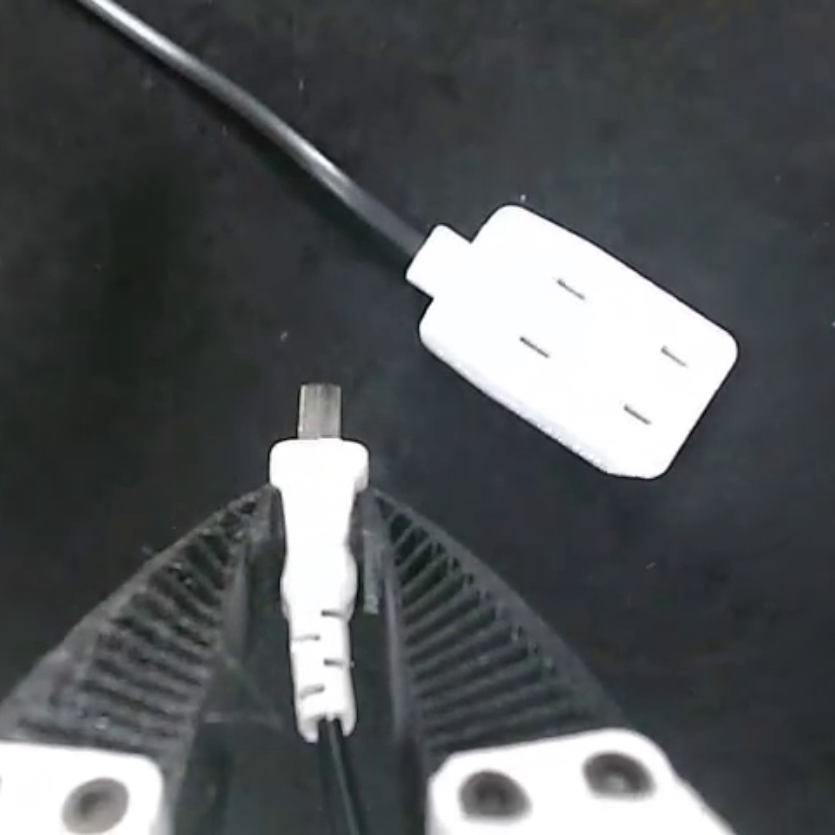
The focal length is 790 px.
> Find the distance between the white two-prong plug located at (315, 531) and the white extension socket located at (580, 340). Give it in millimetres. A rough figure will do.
55 mm.
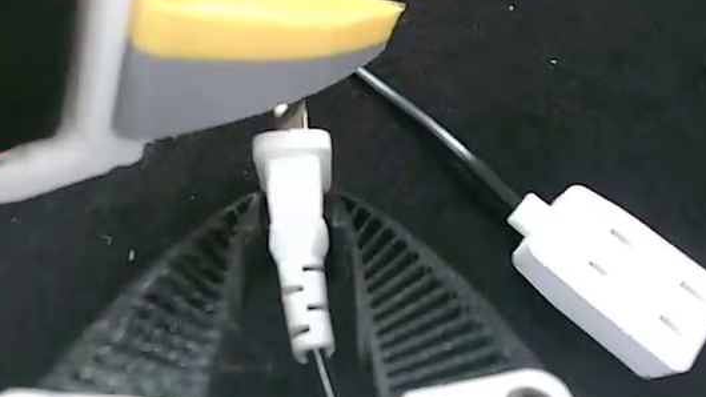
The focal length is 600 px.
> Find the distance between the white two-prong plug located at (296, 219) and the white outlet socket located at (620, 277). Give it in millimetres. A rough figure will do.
95 mm.
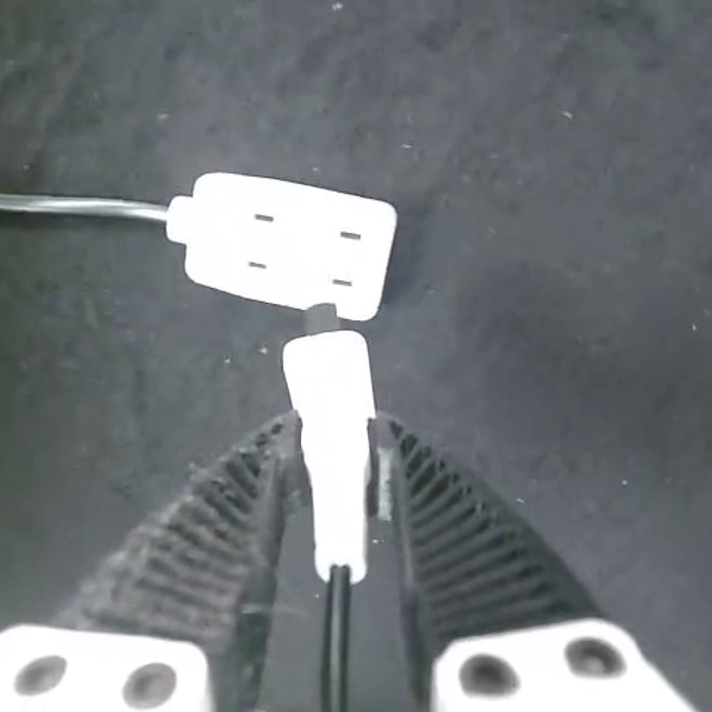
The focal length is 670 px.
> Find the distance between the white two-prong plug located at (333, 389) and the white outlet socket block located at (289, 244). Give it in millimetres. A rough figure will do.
54 mm.
